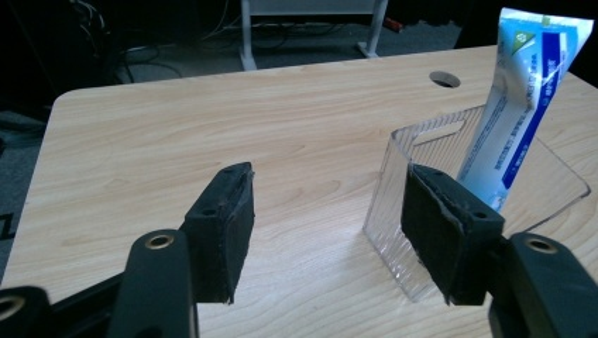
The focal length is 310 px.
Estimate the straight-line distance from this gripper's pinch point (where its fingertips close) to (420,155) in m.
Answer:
0.161

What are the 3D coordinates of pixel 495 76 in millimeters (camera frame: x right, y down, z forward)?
(145, -68, 224)

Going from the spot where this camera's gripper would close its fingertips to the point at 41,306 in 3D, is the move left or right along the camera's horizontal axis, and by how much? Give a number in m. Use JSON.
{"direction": "left", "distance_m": 0.054}

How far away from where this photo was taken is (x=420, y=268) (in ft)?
0.719

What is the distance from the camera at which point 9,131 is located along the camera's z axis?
1121 mm

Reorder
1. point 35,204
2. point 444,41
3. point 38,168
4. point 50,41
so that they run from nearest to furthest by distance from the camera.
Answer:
point 35,204, point 38,168, point 50,41, point 444,41

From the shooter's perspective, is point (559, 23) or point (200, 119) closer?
point (559, 23)

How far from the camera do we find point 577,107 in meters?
0.463

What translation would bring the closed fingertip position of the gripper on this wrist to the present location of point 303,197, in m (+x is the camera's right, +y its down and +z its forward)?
(-0.005, 0.021, 0.196)

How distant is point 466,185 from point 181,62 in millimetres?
1675

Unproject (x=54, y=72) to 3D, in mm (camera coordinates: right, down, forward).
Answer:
(-968, -384, 1199)

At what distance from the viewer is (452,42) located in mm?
2072

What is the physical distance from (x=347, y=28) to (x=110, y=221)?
2.096m

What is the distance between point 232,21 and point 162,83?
154.5 centimetres

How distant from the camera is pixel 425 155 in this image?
9.82 inches

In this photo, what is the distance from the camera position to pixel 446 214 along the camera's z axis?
0.075 metres

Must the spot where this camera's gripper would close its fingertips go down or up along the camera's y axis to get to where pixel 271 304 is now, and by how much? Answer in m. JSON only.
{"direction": "down", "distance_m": 0.098}

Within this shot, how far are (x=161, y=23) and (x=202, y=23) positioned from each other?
33.5cm

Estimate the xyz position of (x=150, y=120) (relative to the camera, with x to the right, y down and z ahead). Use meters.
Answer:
(-0.179, -0.059, 0.367)

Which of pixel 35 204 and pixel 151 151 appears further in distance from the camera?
pixel 151 151

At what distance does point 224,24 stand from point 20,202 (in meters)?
1.320

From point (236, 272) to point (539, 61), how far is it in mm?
227

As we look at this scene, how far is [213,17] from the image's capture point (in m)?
1.709

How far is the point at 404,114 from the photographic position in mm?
416

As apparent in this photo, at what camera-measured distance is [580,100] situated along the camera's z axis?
476mm

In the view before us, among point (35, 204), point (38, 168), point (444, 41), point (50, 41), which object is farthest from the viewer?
point (444, 41)
